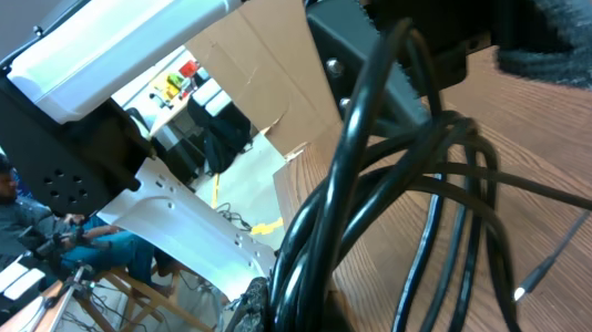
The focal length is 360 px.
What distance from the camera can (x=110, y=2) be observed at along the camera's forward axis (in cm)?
24.0

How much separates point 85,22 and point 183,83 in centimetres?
370.3

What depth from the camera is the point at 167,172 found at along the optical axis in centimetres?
36.9

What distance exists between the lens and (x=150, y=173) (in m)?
0.341

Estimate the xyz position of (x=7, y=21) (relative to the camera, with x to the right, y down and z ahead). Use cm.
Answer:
(-232.4, -116.4, 291.8)

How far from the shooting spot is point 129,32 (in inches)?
9.75

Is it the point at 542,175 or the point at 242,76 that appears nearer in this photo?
the point at 542,175

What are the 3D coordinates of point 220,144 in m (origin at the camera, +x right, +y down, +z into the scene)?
(-0.763, -0.217, 3.640)

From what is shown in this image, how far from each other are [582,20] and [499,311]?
0.372 metres

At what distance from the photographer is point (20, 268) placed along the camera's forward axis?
4.395 ft

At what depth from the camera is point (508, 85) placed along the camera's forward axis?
0.639m

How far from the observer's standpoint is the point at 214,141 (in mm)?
3664

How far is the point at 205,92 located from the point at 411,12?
130.8cm

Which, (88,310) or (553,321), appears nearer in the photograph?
(553,321)

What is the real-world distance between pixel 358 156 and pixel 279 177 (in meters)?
0.889

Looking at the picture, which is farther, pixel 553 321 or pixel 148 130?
pixel 148 130

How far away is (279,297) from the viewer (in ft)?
0.242

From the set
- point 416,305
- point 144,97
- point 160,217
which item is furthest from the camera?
point 144,97

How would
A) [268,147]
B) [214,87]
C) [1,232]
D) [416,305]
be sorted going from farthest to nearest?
[268,147] > [1,232] > [214,87] > [416,305]

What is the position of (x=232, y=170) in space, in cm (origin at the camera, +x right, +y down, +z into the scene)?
(-62.0, 4.9, 352.1)

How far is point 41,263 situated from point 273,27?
1227 mm

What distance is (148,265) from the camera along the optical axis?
1.622 metres

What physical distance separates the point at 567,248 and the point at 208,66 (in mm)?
761
